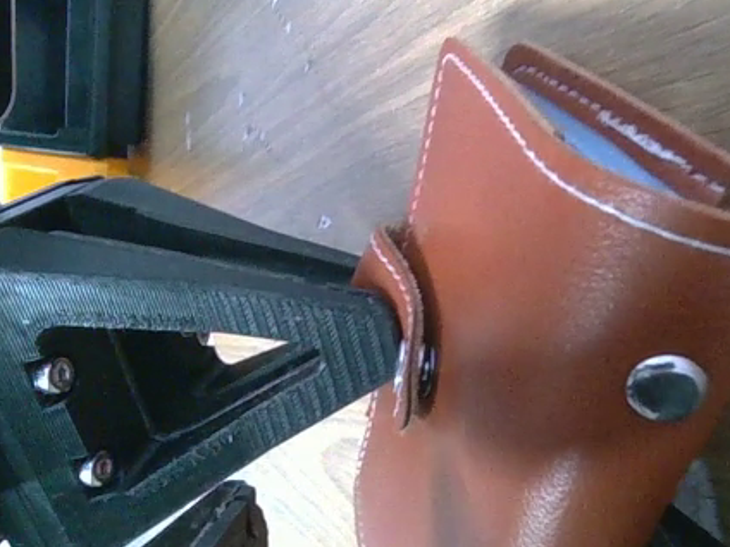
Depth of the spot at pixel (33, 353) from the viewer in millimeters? 119
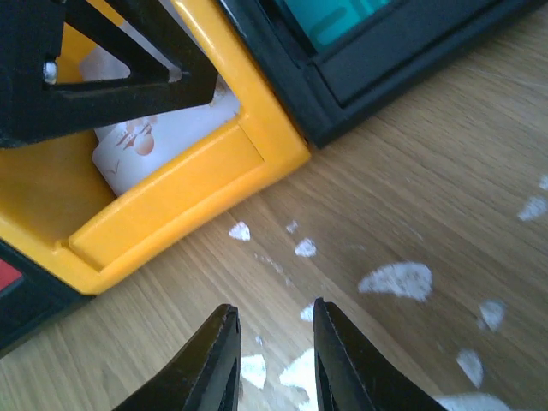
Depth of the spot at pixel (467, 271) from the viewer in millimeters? 119
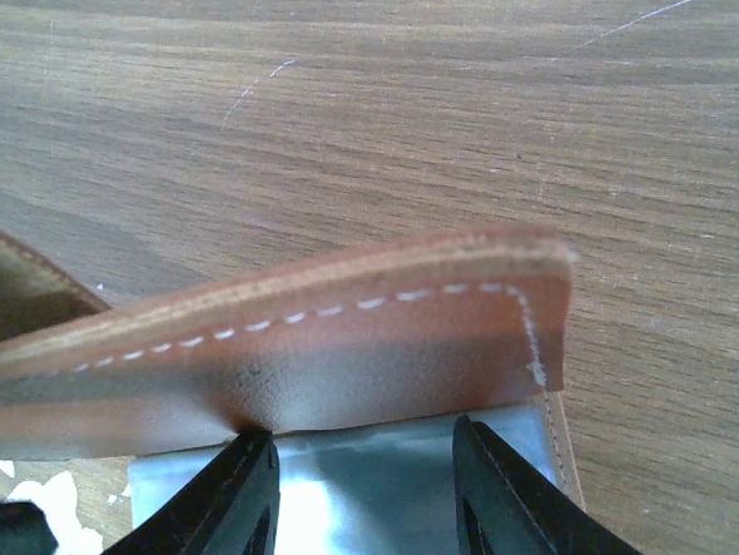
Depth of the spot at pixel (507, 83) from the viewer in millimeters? 99
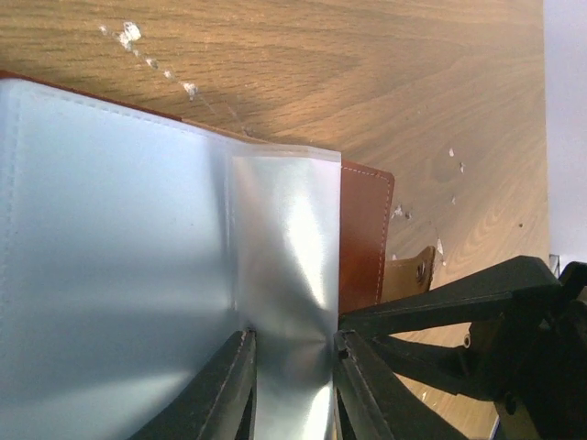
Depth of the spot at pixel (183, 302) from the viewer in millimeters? 89
